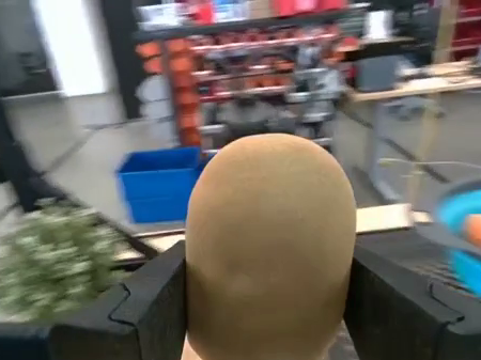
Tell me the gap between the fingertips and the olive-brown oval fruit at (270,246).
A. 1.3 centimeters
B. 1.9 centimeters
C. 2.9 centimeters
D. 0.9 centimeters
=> C. 2.9 centimeters
